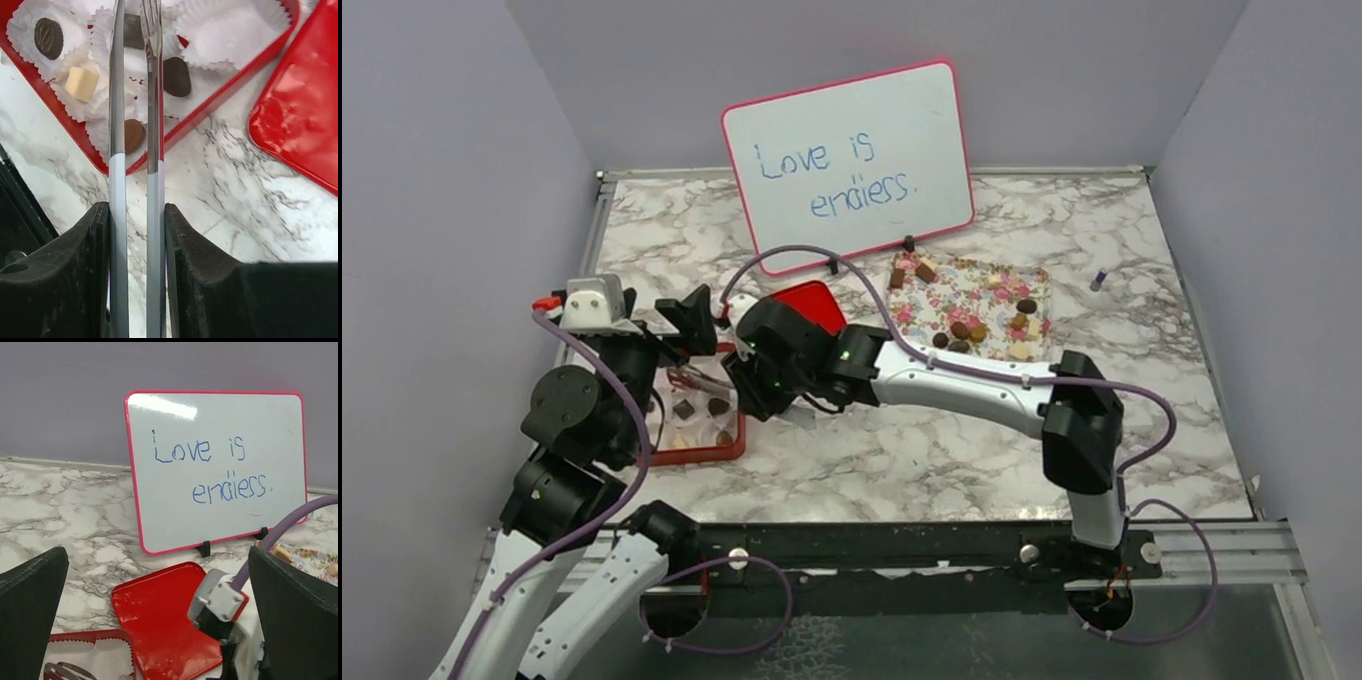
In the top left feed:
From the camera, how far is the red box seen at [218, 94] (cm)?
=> I'd say 21.4 centimetres.
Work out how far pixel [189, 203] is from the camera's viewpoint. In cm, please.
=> Around 28.1 centimetres.
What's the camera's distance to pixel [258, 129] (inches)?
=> Maybe 10.3 inches.
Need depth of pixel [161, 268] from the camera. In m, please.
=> 0.125 metres or so.
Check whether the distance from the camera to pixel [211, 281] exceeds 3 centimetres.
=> Yes
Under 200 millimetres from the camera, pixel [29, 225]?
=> No
